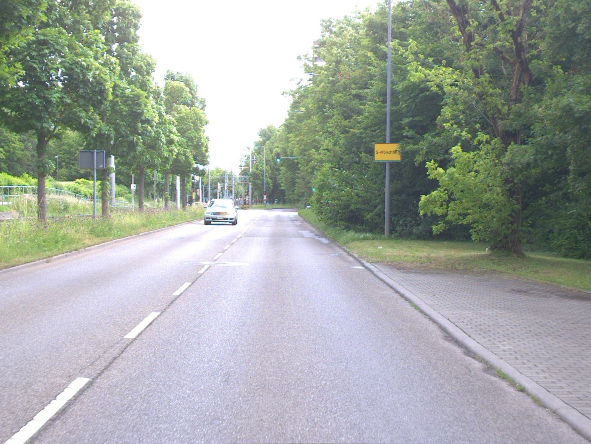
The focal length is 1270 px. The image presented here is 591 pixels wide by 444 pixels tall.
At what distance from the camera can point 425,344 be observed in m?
13.6

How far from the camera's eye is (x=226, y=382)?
10.6m

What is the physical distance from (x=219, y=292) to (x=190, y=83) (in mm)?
55712

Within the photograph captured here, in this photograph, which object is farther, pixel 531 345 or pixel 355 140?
pixel 355 140

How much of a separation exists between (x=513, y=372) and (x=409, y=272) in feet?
46.8

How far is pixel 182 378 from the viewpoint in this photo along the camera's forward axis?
10746mm

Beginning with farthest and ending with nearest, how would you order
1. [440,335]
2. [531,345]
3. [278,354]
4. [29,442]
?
[440,335] → [531,345] → [278,354] → [29,442]

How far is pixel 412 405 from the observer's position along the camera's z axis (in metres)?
9.50

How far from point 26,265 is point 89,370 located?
1494cm

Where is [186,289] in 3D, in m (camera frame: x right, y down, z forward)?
(-1.80, 1.11, 20.89)

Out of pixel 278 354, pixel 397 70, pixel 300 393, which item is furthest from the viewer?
pixel 397 70

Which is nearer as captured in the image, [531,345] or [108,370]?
[108,370]

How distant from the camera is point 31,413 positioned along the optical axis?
896 cm

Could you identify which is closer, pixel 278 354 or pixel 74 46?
pixel 278 354

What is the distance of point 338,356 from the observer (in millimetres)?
12376

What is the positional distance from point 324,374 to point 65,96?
82.8ft

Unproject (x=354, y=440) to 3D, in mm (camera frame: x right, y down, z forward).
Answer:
(376, 1385, 8112)

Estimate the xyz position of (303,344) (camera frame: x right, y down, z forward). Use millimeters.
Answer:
(81, 1276, 13326)

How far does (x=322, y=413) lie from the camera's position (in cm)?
917

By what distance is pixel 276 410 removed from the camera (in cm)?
916

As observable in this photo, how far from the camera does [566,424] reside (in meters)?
8.81

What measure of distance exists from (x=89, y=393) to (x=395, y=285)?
1323cm

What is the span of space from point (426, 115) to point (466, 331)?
28261mm
